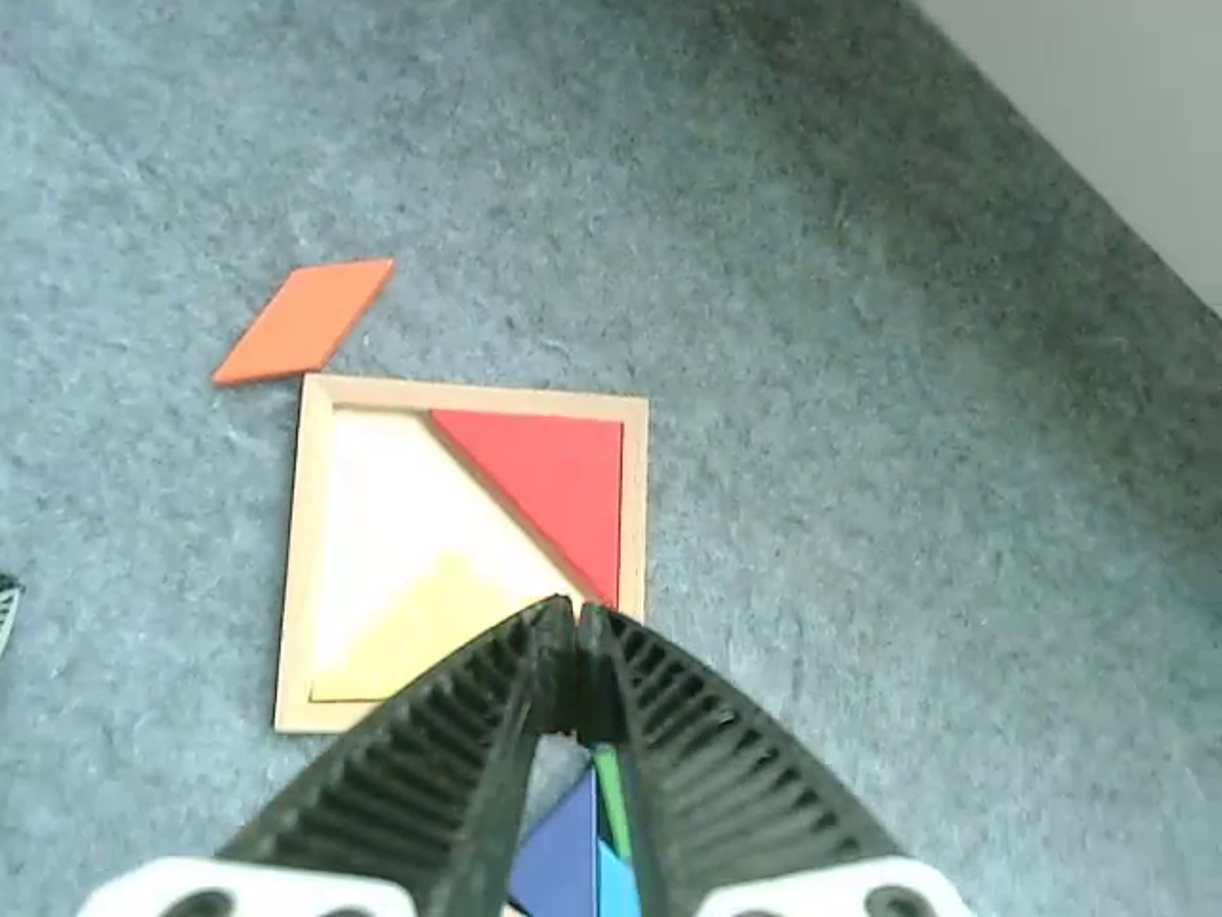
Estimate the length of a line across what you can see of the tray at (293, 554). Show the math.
Physical size ~ 12.2 cm
Edges: (289, 552), (645, 577)
Size in the image = sqrt((645 - 289)**2 + (577 - 552)**2) = 357 px
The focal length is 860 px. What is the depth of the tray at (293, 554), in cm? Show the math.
Depth = focal length * physical size / size in the image = 860 * 12.2 / 357 = 29.4 cm
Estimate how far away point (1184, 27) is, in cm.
32.1
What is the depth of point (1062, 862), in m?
0.329
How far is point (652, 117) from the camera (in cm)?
35.0
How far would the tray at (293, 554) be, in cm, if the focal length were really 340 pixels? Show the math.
Depth = focal length * physical size / size in the image = 340 * 12.2 / 357 = 11.6 cm
